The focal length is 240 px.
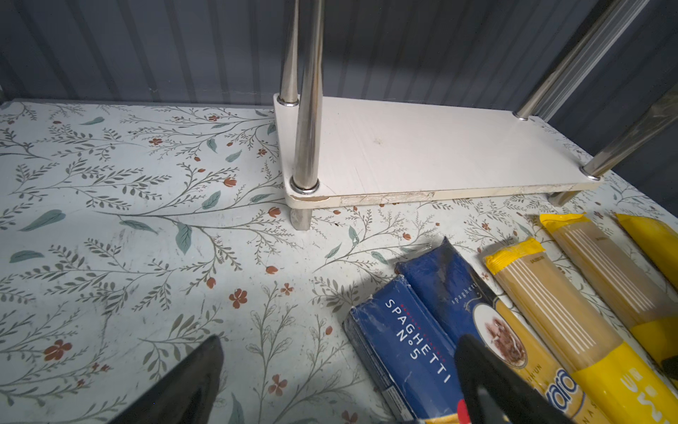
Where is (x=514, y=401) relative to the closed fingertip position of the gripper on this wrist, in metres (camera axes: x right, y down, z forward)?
(0.049, -0.002, -0.028)

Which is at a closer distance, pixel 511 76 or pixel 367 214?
pixel 367 214

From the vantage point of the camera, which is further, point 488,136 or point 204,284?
point 488,136

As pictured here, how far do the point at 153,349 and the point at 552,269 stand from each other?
0.43 m

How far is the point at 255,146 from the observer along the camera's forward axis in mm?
367

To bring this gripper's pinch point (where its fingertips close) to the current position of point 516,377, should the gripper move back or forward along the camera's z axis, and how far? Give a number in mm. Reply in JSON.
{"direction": "back", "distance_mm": 22}

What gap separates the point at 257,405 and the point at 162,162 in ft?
0.96

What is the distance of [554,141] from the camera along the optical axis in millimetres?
436

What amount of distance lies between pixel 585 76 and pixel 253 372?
3.188 feet

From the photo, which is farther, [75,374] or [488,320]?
[488,320]

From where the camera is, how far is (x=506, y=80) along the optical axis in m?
0.62

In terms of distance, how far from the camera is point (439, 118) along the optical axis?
402mm

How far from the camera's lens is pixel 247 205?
11.65 inches

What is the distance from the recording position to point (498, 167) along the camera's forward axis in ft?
1.11

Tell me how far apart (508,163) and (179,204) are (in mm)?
448

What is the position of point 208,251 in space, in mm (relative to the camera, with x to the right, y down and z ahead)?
(-137, 40, 250)

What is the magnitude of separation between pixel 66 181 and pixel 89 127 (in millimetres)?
101

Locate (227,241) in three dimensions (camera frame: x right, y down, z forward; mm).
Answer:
(-122, 31, 261)

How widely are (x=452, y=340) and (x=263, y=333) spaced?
173 mm

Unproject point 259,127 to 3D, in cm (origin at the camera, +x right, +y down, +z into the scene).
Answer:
(-13.4, -13.0, 40.0)

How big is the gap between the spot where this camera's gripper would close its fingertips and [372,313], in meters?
0.12

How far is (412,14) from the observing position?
1.449 ft

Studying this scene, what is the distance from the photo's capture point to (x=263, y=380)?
0.19 meters

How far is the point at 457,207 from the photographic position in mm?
370

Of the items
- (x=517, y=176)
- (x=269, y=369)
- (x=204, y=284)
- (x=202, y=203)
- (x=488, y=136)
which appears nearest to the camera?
(x=269, y=369)

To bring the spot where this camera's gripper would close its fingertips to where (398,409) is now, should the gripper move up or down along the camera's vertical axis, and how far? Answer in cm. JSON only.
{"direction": "down", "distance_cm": 8.9}

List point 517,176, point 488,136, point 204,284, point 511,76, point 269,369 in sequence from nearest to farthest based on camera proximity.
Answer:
point 269,369 < point 204,284 < point 517,176 < point 488,136 < point 511,76
